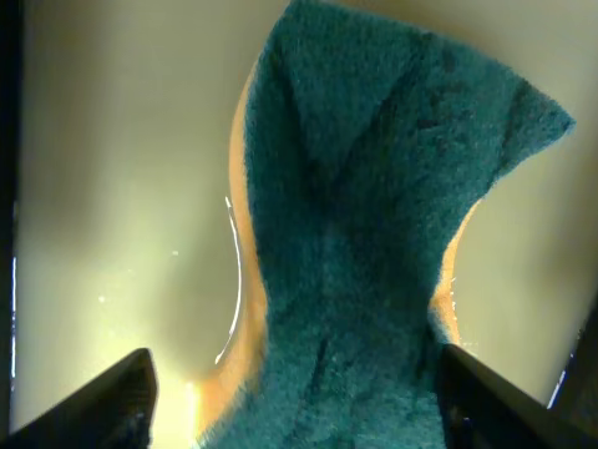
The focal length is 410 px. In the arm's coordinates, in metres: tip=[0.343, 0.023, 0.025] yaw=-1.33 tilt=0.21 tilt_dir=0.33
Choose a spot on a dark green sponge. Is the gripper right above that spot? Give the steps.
Dark green sponge: at (393, 120)
Spot straight below the gripper: (294, 368)
Gap right in the picture ≈ 0.019 m
Gap up in the picture ≈ 0.057 m
Picture right, in the arm's axes = (cos(yaw), sin(yaw)) = (cos(-1.33), sin(-1.33)) = (0.238, -0.971)
Picture up, in the arm's axes = (-sin(yaw), cos(yaw)) = (0.971, 0.238)
Move = gap right · picture right + gap up · picture up = 0.019 · (0.238, -0.971) + 0.057 · (0.971, 0.238) = (0.060, -0.005) m
New position = tip + move = (0.343, 0.023) + (0.060, -0.005) = (0.403, 0.018) m
Distance to move = √(0.060² + (-0.005)²) = 0.060 m
Lined up (within 0.02 m)? 0.060 ≥ 0.02, so no
